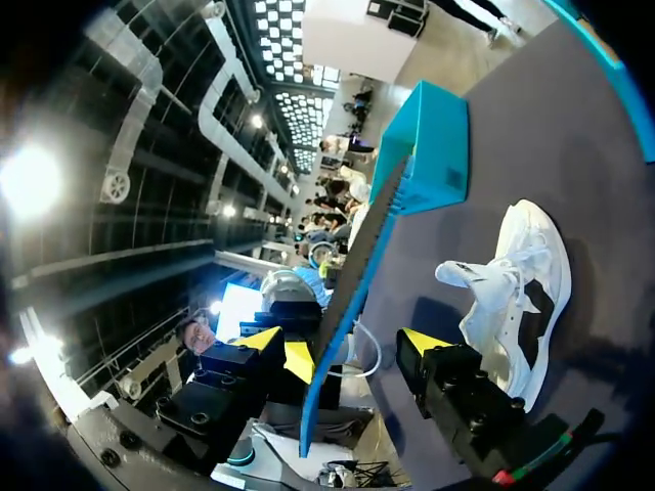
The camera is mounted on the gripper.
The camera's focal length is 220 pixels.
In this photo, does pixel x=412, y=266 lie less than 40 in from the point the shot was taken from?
yes

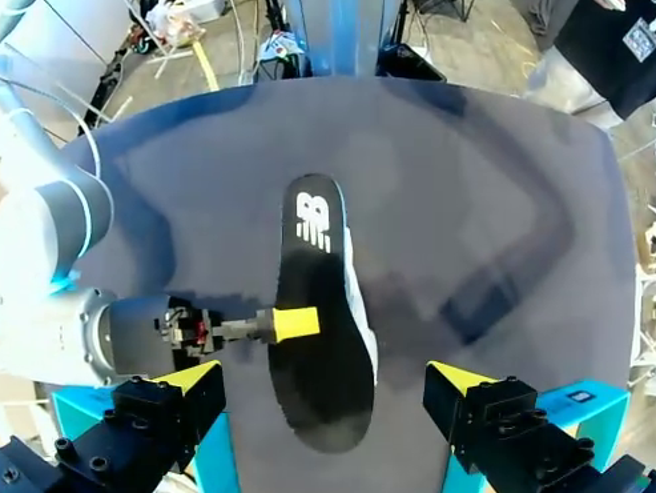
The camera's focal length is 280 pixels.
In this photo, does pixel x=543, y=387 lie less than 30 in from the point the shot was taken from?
yes

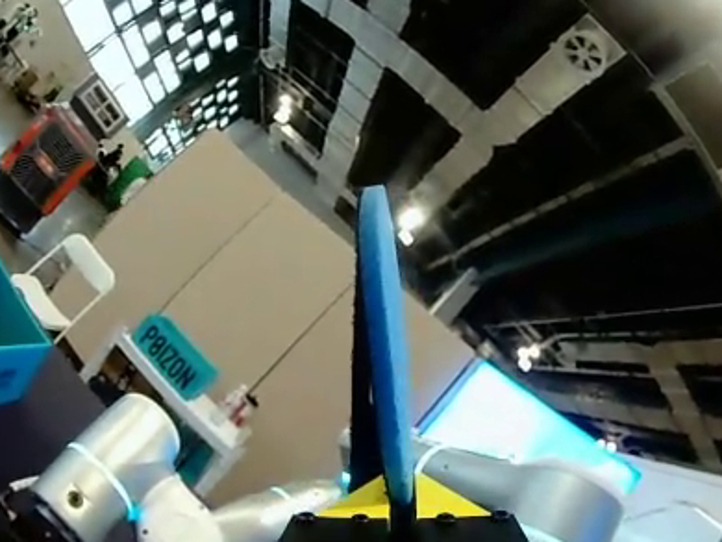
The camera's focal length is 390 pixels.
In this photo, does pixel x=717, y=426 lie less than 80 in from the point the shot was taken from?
no

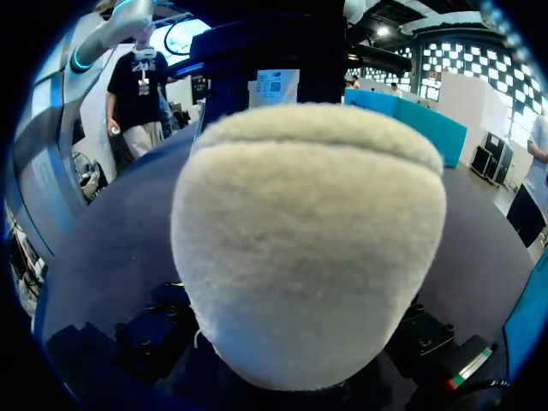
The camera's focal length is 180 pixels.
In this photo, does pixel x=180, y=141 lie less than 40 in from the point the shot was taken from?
yes

